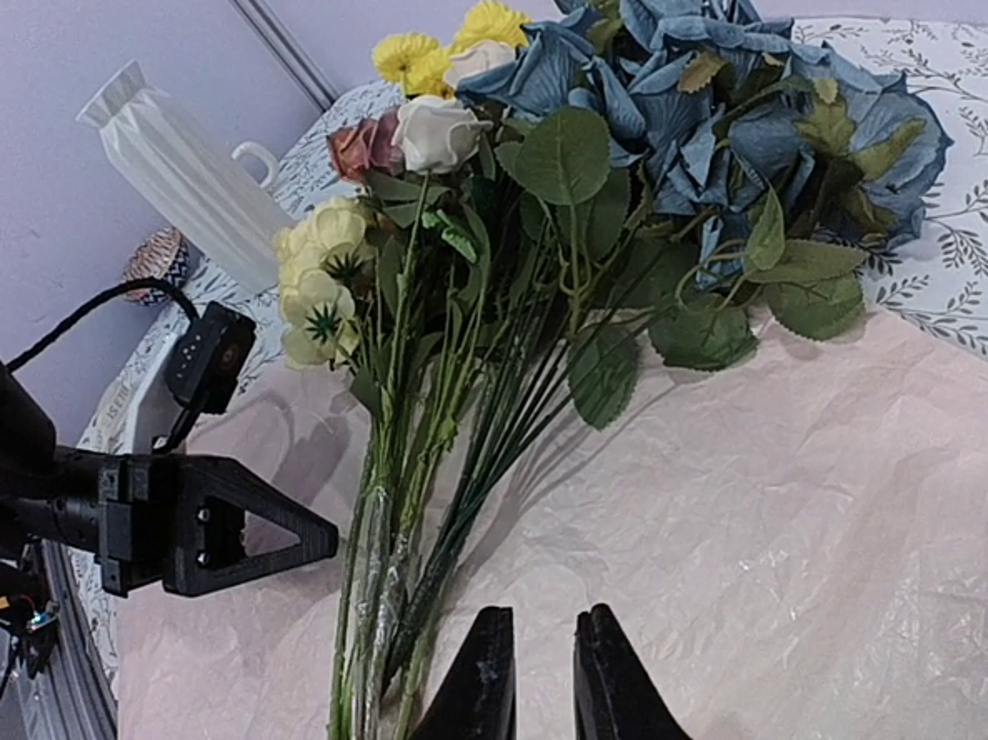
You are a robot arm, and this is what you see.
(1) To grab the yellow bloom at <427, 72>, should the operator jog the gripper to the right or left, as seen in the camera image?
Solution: left
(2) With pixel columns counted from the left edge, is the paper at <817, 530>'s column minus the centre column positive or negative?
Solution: positive
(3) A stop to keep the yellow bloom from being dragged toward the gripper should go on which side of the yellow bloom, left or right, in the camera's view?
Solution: right
